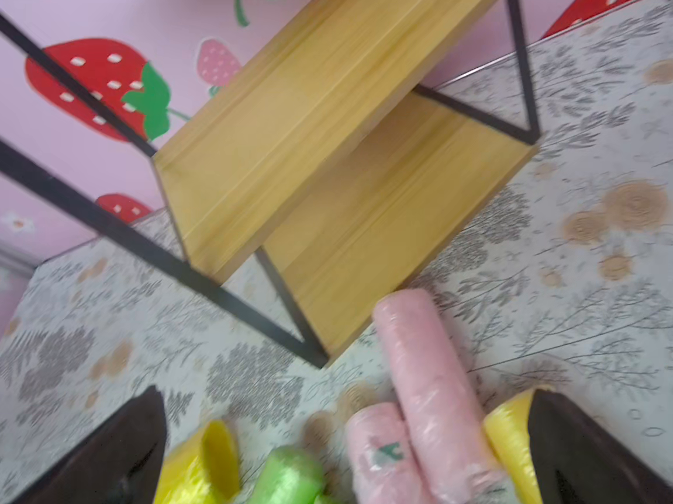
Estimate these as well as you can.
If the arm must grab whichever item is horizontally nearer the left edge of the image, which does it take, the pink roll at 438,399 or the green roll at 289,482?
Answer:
the green roll
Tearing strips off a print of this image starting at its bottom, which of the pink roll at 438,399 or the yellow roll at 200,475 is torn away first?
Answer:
the yellow roll
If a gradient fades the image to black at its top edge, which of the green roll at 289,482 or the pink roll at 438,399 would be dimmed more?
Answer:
the pink roll
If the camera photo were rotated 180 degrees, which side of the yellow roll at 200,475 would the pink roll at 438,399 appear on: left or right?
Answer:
left
